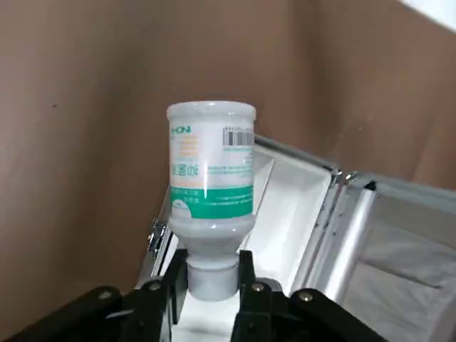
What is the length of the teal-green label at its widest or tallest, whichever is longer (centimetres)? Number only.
4.0
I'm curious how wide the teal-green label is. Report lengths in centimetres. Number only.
1.3
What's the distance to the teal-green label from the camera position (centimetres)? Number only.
12.7
